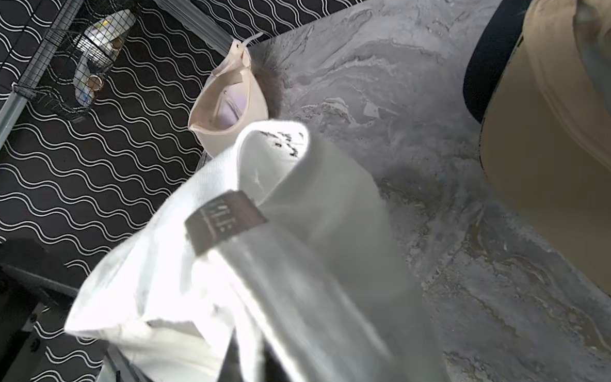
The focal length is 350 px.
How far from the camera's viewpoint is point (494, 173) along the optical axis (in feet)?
1.125

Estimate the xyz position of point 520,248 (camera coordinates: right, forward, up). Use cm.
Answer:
(18.9, 34.9, -4.5)

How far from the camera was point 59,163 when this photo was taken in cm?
65.6

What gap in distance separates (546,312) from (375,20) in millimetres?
450

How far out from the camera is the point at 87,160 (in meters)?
0.695

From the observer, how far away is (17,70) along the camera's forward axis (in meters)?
0.585

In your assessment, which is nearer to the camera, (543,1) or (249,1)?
(543,1)

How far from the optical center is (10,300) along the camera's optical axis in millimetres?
202

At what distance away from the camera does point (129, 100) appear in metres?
0.749

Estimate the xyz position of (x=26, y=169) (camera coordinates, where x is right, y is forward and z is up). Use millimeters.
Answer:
(-552, 615, 37)

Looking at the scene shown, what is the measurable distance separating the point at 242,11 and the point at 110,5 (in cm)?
29.9

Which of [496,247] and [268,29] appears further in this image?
[268,29]

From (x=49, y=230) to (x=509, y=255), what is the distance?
767 millimetres

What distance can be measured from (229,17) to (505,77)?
2.299 ft

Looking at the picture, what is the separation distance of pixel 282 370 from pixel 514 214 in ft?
1.137

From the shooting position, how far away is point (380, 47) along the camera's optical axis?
553 mm

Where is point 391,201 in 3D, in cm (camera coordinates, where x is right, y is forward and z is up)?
(10.2, 44.7, -0.9)

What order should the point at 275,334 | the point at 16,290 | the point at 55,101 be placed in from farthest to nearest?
the point at 55,101, the point at 16,290, the point at 275,334

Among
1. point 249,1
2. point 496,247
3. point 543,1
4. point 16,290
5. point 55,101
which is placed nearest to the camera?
point 16,290

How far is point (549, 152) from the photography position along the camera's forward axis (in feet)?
0.996

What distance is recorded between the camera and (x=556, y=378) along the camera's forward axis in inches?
12.16

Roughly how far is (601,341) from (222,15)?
84.8 centimetres

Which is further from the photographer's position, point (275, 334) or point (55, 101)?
point (55, 101)
